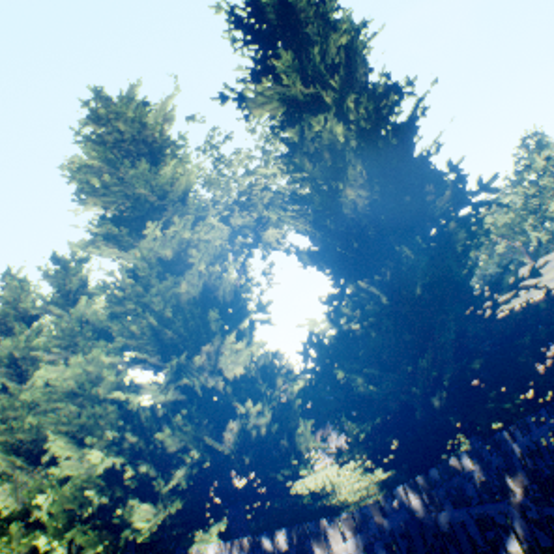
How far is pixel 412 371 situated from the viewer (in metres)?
10.8

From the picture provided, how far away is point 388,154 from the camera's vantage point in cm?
1077

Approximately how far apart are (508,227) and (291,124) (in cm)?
5692

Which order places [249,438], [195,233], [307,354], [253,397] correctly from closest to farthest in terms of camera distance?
[307,354], [249,438], [253,397], [195,233]

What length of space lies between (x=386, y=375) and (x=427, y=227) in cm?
321

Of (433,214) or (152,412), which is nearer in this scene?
(433,214)

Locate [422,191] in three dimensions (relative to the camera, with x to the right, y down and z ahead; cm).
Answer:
(272, -163, 1091)

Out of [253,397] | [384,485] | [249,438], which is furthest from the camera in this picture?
[384,485]

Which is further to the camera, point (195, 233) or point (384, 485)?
point (384, 485)

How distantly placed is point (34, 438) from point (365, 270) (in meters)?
17.0

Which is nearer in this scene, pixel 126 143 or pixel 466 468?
pixel 466 468

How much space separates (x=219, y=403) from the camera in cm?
1498

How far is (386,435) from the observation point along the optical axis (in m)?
10.2

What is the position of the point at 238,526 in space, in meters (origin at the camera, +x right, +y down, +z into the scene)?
(-0.88, 5.98, 15.58)

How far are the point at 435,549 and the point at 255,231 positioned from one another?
32936 millimetres

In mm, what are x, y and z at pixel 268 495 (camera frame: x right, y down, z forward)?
(-144, 4953, 14677)

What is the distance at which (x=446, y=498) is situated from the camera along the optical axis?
643cm

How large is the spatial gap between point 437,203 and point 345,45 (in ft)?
11.8

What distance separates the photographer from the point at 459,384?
34.1ft

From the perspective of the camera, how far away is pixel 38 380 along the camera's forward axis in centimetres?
2300

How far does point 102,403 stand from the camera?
777 inches

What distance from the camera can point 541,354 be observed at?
36.8 feet

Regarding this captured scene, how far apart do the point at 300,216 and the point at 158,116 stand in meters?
8.61
